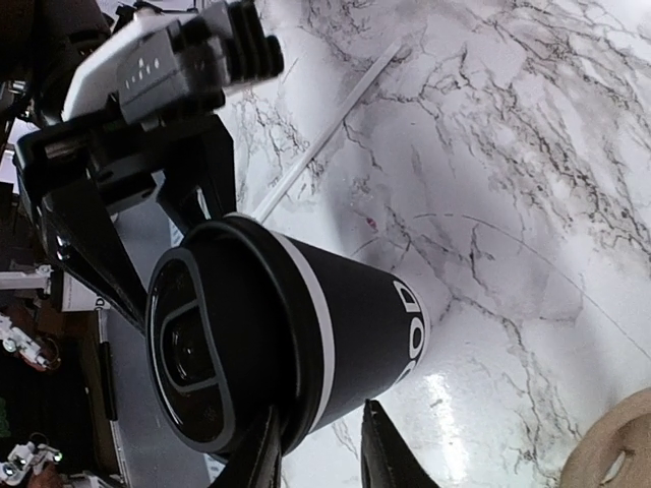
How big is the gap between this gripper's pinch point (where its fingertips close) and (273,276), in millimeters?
45

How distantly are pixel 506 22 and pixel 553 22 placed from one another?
0.100 feet

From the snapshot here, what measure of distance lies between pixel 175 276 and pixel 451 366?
140mm

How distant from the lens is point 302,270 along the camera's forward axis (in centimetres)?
10.1

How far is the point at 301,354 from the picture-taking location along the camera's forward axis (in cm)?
8.8

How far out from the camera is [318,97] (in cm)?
26.3

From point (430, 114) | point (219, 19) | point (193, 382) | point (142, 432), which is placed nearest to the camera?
point (219, 19)

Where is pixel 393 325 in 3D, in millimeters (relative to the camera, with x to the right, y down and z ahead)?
(31, 34, 136)

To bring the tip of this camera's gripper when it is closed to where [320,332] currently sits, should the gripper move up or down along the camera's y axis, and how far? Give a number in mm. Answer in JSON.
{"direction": "up", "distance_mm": 27}

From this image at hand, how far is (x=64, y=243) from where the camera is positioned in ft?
0.434

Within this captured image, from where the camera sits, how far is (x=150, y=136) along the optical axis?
0.442 ft

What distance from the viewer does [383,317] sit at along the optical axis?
13.2 cm

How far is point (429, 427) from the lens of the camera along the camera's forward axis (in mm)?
167

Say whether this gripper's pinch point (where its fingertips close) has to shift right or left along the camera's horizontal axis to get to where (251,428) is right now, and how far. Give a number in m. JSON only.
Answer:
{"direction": "left", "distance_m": 0.017}

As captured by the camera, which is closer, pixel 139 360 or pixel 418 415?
pixel 418 415

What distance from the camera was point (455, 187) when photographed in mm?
179

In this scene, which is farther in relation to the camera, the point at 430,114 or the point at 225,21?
the point at 430,114

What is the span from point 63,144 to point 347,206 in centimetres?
17.0

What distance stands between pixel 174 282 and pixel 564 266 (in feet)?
0.542

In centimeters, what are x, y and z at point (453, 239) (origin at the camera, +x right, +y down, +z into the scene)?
(7.2, -0.1, 17.7)

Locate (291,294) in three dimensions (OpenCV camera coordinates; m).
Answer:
(-0.007, 0.014, 0.093)

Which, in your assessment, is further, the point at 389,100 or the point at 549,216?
the point at 389,100

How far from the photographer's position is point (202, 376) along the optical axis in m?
0.107

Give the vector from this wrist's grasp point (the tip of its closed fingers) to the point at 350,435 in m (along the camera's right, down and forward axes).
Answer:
(0.020, 0.072, 0.107)

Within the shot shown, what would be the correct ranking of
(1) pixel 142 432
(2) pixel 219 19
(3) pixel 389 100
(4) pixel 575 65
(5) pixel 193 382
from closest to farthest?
(2) pixel 219 19 < (5) pixel 193 382 < (4) pixel 575 65 < (3) pixel 389 100 < (1) pixel 142 432

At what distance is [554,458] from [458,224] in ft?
0.434

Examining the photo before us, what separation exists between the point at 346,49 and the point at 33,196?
239 millimetres
